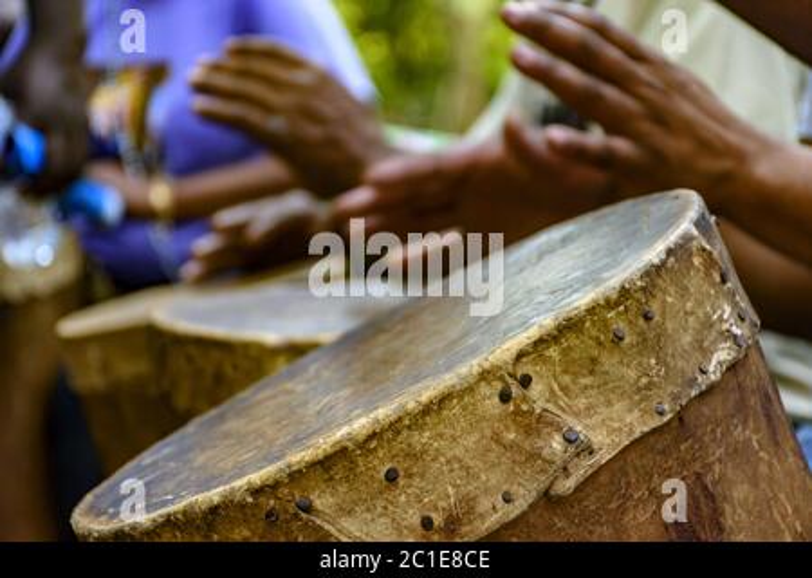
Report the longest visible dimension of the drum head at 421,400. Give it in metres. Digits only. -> 0.290
